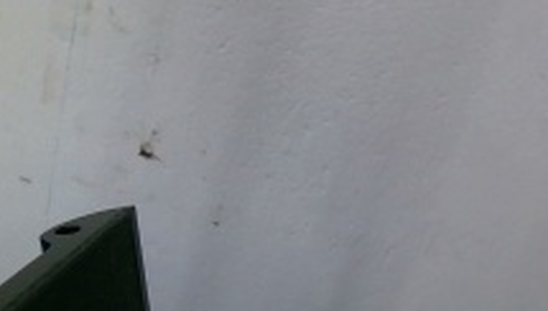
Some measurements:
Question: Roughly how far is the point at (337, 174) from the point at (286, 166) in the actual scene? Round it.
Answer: 1 inch

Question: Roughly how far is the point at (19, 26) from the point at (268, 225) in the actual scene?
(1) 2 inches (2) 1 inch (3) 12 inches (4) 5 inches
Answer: 4

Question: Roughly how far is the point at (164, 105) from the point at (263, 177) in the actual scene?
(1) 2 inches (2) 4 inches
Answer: 1

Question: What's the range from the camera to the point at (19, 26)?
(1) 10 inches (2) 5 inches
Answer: 1

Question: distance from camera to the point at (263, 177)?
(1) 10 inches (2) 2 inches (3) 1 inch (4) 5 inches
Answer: 1

